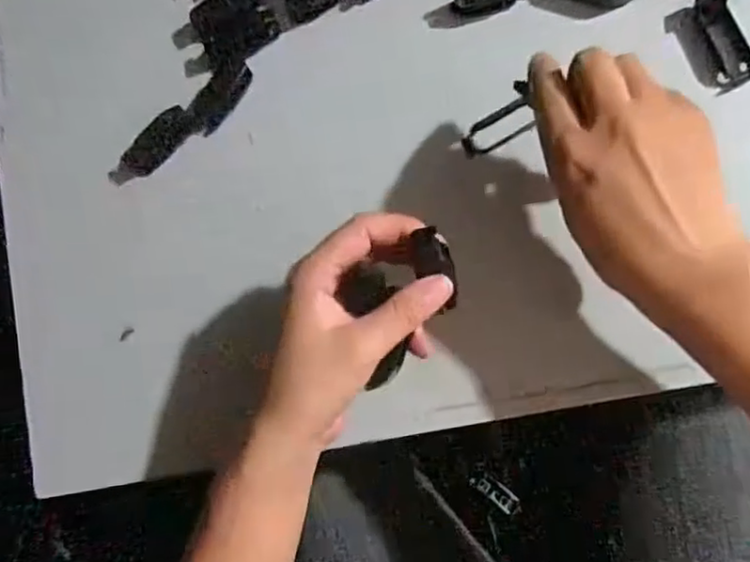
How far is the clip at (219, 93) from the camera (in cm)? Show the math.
Edges: (245, 61), (193, 130)
Real size ≈ 5.4 cm
Size in the image = √((245 − 193)² + (130 − 61)²) = 86 px
Focal length ≈ 640 px
Distance = focal length × real size / size in the image = 640 × 5.4 / 86 = 40.2 cm
